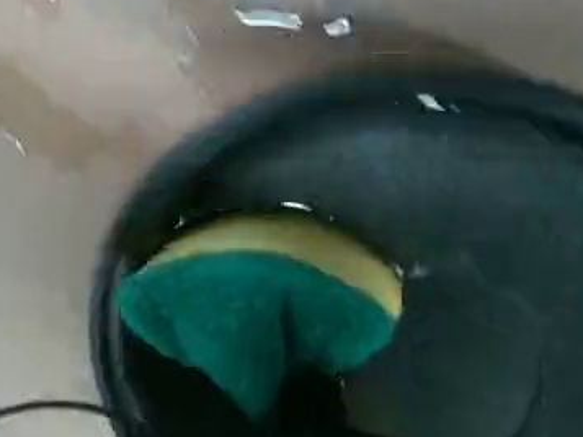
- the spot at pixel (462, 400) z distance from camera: 16.9cm.
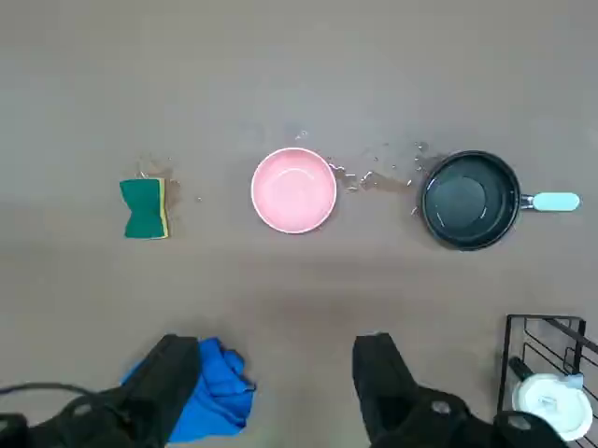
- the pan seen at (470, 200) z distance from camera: 61.6cm.
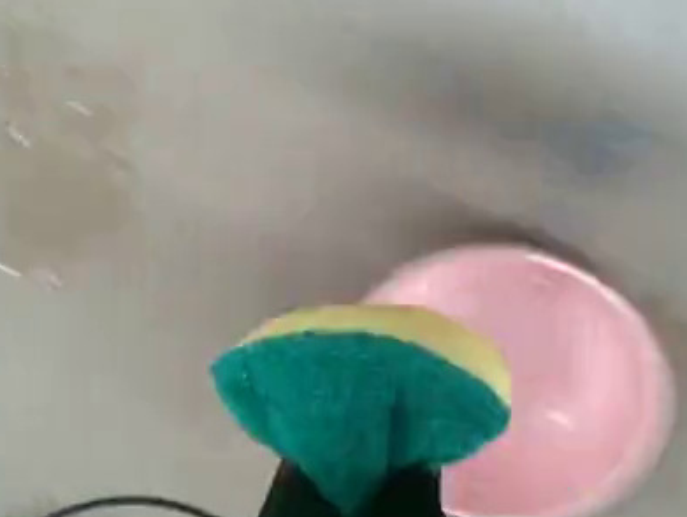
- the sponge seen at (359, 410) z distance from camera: 13.0cm.
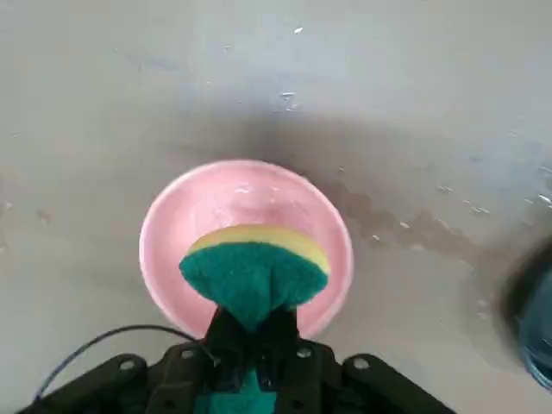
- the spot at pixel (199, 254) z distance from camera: 13.4cm.
